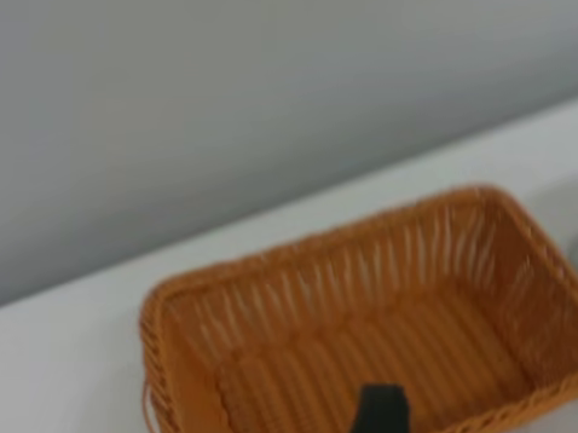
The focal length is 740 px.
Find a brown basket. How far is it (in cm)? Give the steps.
Position in the image: (375, 351)
Edges: (147, 426), (571, 268)
Span in pixels = √((571 − 147)² + (426 − 268)²) = 452 px
Real span ≈ 32.5 cm
Distance from the camera = focal length × real span / span in pixels = 740 × 32.5 / 452 = 53.2 cm
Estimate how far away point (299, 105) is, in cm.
71.1
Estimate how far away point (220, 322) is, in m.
0.555
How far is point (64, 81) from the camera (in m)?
0.596
